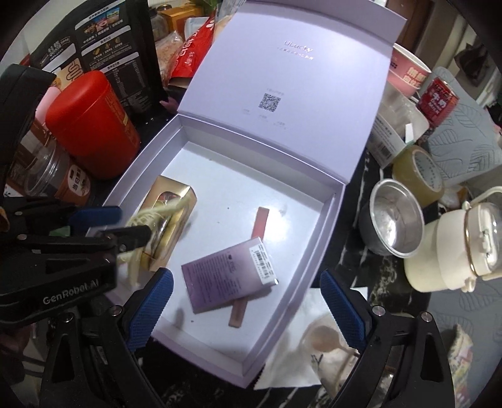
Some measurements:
In the image, which direction should the red canister near x=94, y=126 be nudged to increase its distance from the pink stick near x=259, y=223, left or right? Answer: left
Poking the gold box near x=171, y=204 so it moves away from the image's vertical centre line: right or left side? Answer: right
What sign is the metal cup near x=394, y=220's horizontal offset from centre if leftward counts as positive, positive or negative? Answer: negative
For someone standing behind the camera and looking the same way, is the metal cup near x=394, y=220 to their left or right? Answer: right
If you spun the picture half a turn, which of the pink stick near x=259, y=223 or the red canister near x=94, y=126 would sit higher in the frame? Answer: the pink stick
